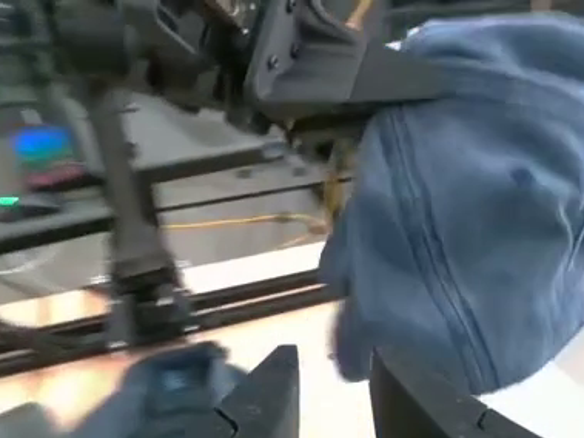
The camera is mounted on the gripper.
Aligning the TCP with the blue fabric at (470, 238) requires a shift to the right.
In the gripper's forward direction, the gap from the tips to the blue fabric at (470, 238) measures 0.096 meters.
